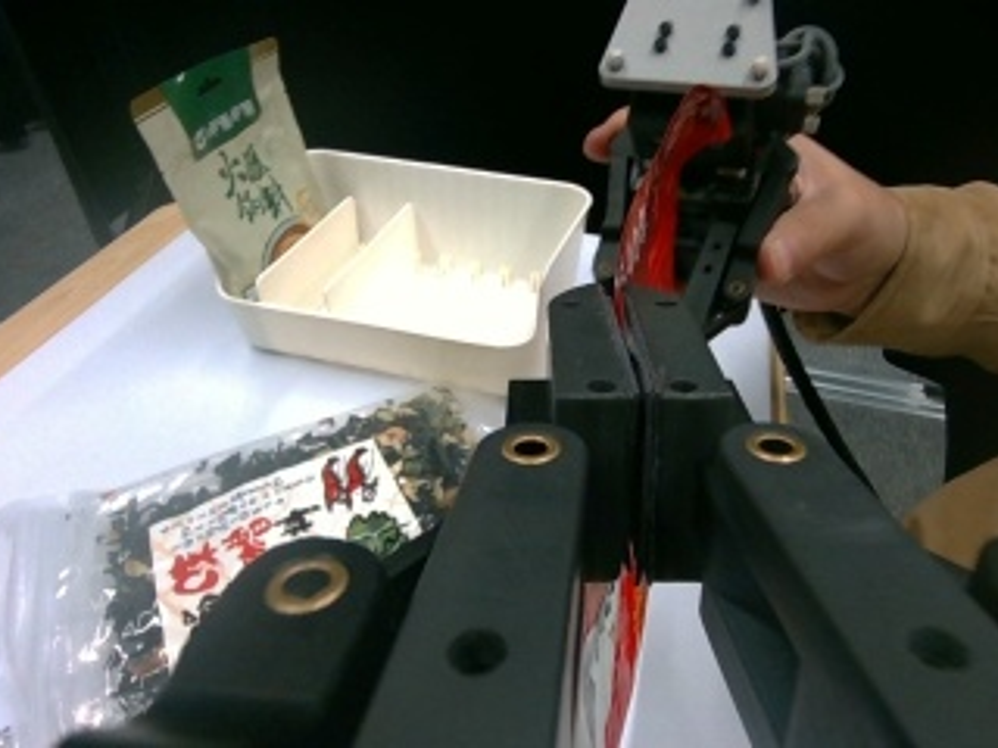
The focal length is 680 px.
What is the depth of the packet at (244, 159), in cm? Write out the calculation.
True size ~ 12.5 cm
Opposite edges: (197, 65), (288, 246)
Size in pixels = sqrt((288 - 197)**2 + (246 - 65)**2) = 203 px
Distance = focal length * true size / size in pixels = 680 * 12.5 / 203 = 41.9 cm
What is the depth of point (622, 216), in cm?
25.7
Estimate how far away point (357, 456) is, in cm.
37.6
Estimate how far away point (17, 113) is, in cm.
216.0
